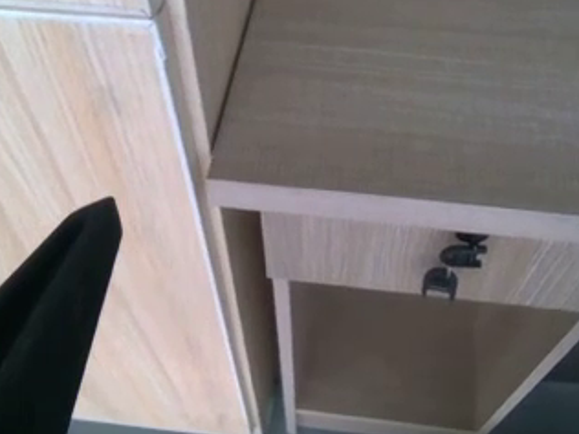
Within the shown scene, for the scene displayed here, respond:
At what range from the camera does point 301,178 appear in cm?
38.1

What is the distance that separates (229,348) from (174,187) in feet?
0.92

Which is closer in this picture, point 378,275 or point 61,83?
point 61,83

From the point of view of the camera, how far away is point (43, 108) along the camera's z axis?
357 mm

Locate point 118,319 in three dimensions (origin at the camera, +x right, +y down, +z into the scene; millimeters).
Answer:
(-172, 104, 606)

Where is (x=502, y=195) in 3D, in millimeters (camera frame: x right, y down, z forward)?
(132, -13, 374)

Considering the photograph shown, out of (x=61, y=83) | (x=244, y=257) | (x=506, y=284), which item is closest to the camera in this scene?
(x=61, y=83)

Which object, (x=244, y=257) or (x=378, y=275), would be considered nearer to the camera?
(x=378, y=275)

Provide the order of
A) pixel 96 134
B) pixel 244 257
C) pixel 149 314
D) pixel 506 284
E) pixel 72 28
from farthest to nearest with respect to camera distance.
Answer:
1. pixel 149 314
2. pixel 244 257
3. pixel 506 284
4. pixel 96 134
5. pixel 72 28

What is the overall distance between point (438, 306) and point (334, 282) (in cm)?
52.2

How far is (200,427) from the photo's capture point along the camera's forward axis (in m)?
0.93

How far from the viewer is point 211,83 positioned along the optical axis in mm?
383

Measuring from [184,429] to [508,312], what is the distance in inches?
21.12

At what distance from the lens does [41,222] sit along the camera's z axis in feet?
1.52

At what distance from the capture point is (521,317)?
0.71m

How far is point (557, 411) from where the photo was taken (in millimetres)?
997

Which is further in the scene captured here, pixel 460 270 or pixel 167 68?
pixel 460 270

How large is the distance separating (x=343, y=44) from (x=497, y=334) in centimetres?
51.1

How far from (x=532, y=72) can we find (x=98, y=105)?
0.986 feet

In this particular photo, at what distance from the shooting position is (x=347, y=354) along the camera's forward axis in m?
0.94

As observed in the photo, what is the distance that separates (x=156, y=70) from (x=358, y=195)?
0.456 ft

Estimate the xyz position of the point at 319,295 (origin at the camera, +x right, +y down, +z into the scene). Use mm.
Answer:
(51, 133, 1006)

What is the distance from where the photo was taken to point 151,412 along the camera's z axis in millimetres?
898
